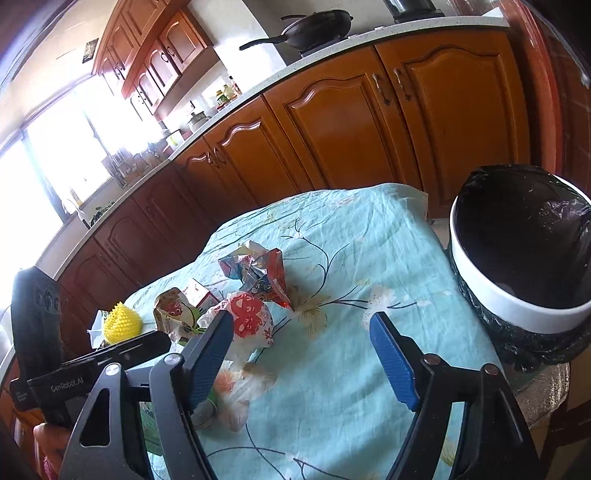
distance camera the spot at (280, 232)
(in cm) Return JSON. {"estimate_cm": 37.8}
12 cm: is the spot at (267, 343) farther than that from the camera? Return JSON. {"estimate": true}
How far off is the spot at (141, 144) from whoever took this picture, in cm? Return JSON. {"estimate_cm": 139.4}
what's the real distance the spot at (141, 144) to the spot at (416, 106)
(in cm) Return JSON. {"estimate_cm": 194.9}
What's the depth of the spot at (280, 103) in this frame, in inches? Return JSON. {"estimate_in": 28.1}
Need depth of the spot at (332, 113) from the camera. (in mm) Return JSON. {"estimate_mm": 672}
